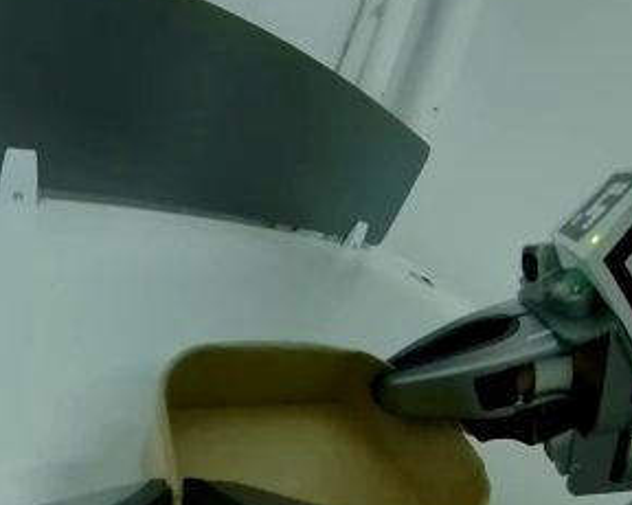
1. Can you tell if point (x=5, y=369) is closer to the camera than point (x=189, y=231)? True or false?
True.
2. i need the depth for point (x=308, y=398)
Give it in inches. Digits only.
7.4
3. How far does the camera sit from point (x=339, y=60), in inches? Digits only.
25.6
4. What depth would a depth sensor at the camera report for point (x=455, y=159), in inches? Digits only.
36.1
